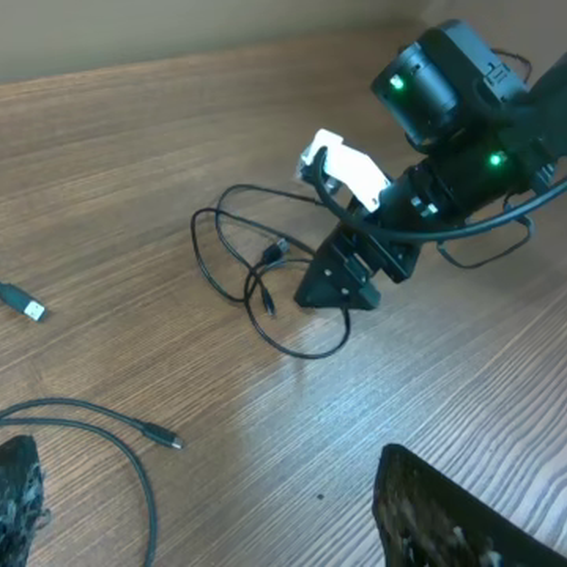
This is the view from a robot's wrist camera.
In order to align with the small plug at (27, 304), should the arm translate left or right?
left
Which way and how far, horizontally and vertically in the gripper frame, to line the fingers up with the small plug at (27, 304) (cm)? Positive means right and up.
[-14.4, -11.4]
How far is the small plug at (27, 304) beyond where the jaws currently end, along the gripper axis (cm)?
27.4
